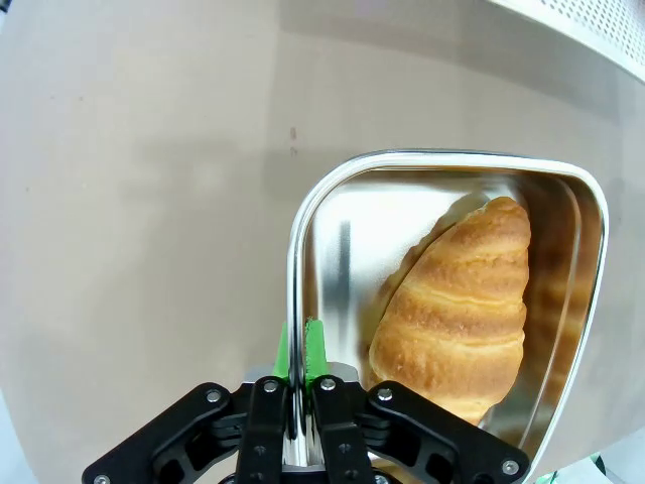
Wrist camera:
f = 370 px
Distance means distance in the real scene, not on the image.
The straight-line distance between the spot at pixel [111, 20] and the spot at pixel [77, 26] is 3.8 cm.
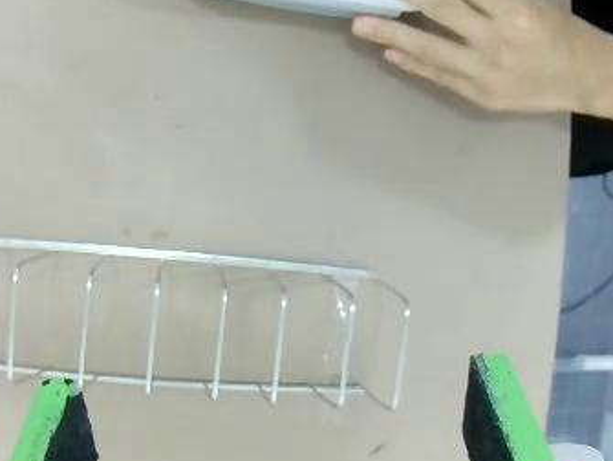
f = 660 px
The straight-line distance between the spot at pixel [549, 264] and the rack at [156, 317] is 30.5 cm.
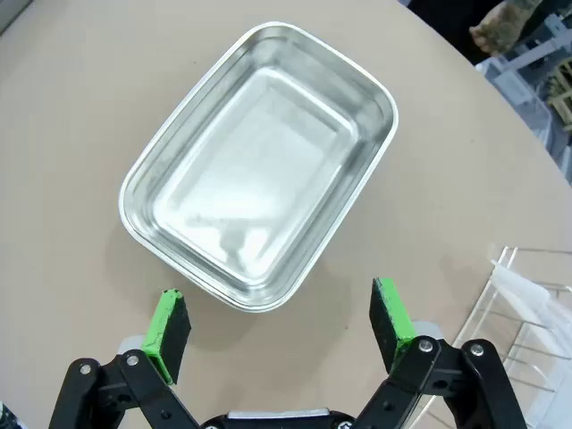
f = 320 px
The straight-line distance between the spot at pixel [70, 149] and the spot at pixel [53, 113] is 4.5 cm.
